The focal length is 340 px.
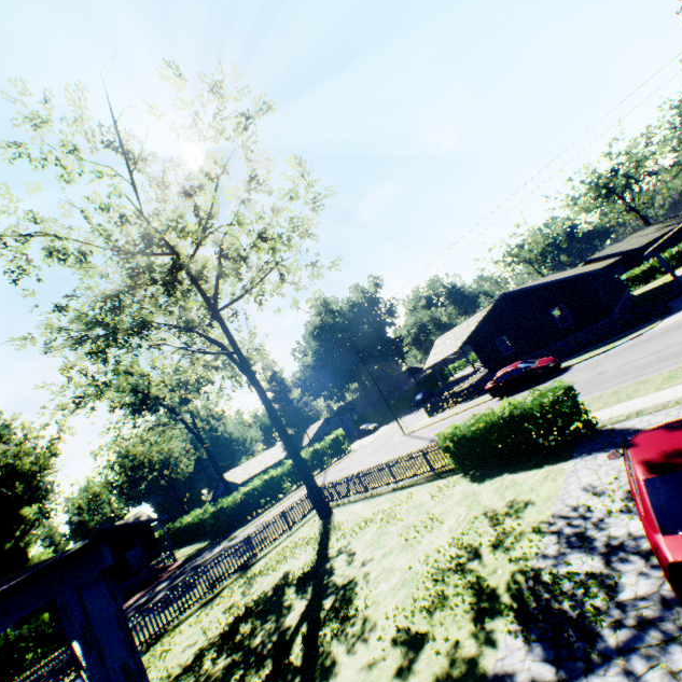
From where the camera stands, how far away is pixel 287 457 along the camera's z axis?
5662 cm

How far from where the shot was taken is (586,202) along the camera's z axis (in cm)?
6636

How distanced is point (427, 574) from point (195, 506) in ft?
278

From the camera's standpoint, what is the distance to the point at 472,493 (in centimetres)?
1161

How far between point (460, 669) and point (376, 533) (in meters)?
7.68

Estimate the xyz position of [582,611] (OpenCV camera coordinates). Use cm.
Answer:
(368, 413, 526)

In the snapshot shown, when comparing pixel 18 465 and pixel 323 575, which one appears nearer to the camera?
pixel 323 575

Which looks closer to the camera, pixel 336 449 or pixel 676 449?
pixel 676 449

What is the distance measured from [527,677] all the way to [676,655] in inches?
71.4

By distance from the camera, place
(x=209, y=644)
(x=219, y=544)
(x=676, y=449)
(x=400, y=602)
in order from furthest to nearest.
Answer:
(x=219, y=544) → (x=209, y=644) → (x=400, y=602) → (x=676, y=449)

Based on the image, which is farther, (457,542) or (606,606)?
(457,542)

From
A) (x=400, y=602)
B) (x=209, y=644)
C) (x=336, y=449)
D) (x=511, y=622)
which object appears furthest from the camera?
(x=336, y=449)

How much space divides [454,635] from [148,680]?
5433 millimetres

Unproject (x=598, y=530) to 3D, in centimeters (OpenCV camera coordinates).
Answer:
(503, 372, 674)

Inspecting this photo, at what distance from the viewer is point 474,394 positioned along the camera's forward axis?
3038cm

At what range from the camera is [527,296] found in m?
28.4

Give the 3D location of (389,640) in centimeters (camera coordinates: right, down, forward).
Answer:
(98, 609, 701)

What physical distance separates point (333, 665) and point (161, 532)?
204 feet

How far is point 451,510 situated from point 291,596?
6.17 m

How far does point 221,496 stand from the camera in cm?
5613

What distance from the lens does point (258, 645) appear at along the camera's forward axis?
9711mm

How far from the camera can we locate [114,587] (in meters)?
3.19

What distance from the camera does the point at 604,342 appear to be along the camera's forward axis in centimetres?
2294
